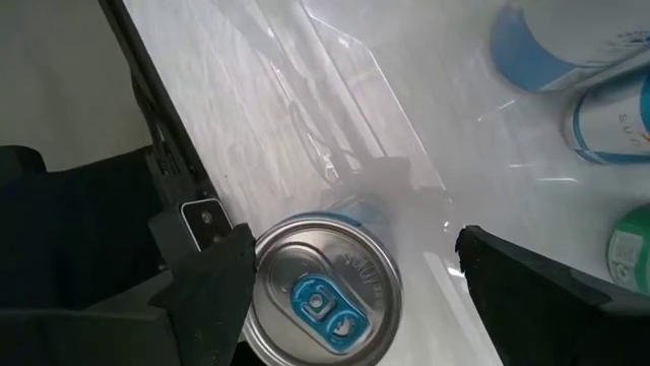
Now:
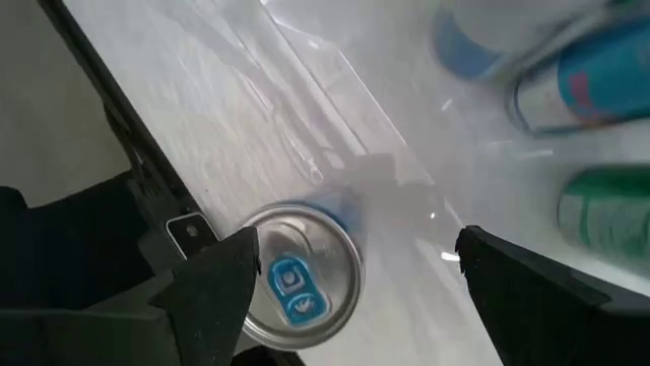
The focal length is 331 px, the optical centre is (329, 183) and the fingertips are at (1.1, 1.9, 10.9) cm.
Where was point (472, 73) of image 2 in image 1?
[535, 83]
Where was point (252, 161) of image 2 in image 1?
[272, 149]
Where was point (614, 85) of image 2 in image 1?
out of view
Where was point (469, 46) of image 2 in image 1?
[538, 52]
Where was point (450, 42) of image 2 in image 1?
[513, 45]
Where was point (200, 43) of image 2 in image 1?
[232, 24]
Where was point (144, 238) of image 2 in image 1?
[157, 218]
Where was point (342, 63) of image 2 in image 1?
[371, 63]
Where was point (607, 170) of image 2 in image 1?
out of view
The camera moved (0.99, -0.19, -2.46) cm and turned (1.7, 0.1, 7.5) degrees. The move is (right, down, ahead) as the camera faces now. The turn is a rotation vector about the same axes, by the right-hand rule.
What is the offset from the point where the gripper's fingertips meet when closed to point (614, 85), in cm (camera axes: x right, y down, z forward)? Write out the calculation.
Same point in image 1: out of view, so can't triangulate
Depth by eye ≈ 13.5 cm
Right of the camera ≈ 11.8 cm
Down from the camera ≈ -4.0 cm
From the fingertips = (right, down, depth) − fingertips = (11.8, -4.0, 13.5) − (1.1, 1.9, 10.9) = (10.7, -5.9, 2.6) cm
Between the fingers? no
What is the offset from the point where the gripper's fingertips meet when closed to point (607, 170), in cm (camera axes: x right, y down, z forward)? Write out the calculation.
Same point in image 1: out of view, so can't triangulate
Depth by eye ≈ 19.8 cm
Right of the camera ≈ 16.9 cm
Down from the camera ≈ -0.8 cm
From the fingertips = (right, down, depth) − fingertips = (16.9, -0.8, 19.8) − (1.1, 1.9, 10.9) = (15.8, -2.7, 8.9) cm
Between the fingers? no
